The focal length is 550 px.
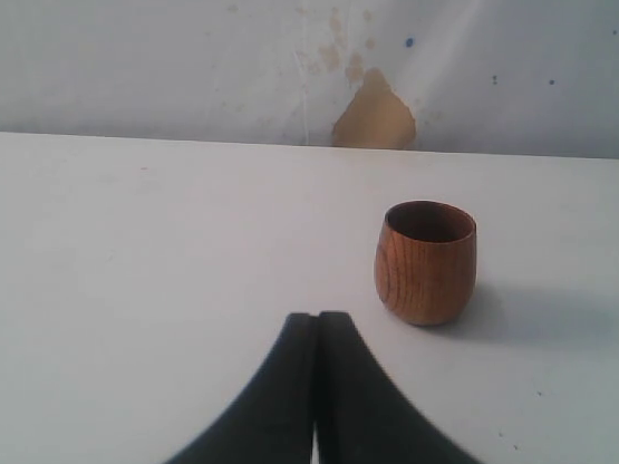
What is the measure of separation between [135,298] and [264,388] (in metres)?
0.385

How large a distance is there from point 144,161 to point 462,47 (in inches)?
16.73

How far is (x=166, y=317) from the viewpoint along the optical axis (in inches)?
16.76

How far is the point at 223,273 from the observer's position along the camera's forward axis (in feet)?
1.564

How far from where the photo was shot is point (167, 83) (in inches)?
29.03

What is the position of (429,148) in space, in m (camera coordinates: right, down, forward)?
(0.166, -0.115, 0.751)

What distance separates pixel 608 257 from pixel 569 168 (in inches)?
8.32

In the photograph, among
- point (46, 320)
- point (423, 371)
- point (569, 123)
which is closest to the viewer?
point (423, 371)

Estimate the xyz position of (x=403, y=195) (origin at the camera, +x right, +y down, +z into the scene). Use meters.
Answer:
(0.106, -0.041, 0.617)

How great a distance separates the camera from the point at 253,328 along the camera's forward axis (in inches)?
16.36

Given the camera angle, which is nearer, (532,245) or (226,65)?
(532,245)

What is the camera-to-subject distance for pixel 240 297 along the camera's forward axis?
449mm

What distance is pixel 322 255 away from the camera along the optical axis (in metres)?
0.504

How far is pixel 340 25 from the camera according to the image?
0.680m

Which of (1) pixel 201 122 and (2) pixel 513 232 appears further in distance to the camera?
(1) pixel 201 122

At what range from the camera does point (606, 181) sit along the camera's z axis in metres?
0.656

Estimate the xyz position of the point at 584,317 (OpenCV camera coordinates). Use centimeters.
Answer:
(21.2, 6.5, 43.3)

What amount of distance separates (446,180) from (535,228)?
0.130 metres

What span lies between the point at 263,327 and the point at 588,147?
546 millimetres

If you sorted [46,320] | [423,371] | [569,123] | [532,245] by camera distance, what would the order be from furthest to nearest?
1. [569,123]
2. [532,245]
3. [46,320]
4. [423,371]

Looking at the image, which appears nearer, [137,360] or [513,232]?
[137,360]

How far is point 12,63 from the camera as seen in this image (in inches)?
29.25

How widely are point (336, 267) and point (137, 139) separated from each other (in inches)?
15.85
